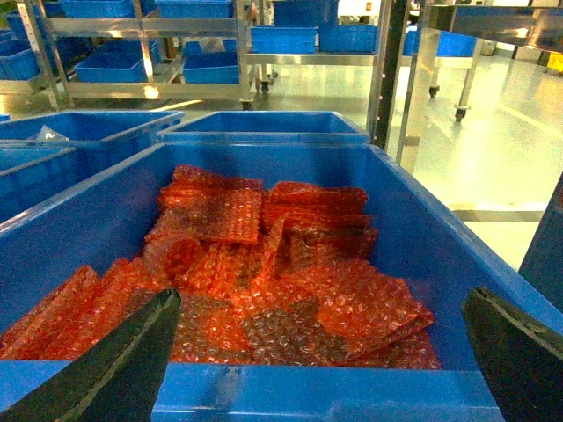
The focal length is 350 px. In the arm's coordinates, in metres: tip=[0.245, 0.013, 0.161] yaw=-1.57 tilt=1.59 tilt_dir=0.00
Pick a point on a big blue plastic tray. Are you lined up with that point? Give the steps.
Big blue plastic tray: pixel (362, 393)
Going straight down, the gripper lands at: (311, 407)
Offset right in the image: about 0.019 m
Offset up in the image: about 0.006 m
Image right, in the arm's axes = (cos(yaw), sin(yaw)) = (cos(-1.57), sin(-1.57)) = (0.001, -1.000)
Image up, in the arm's axes = (-sin(yaw), cos(yaw)) = (1.000, 0.001)
Move = offset right * image right + offset up * image up = 0.019 * (0.001, -1.000) + 0.006 * (1.000, 0.001) = (0.006, -0.019) m
New position = tip + move = (0.245, 0.013) + (0.006, -0.019) = (0.251, -0.006) m
Distance to move = sqrt(0.006^2 + (-0.019)^2) = 0.01992 m
Lined up (within 0.02 m)? 0.01992 < 0.02, so yes
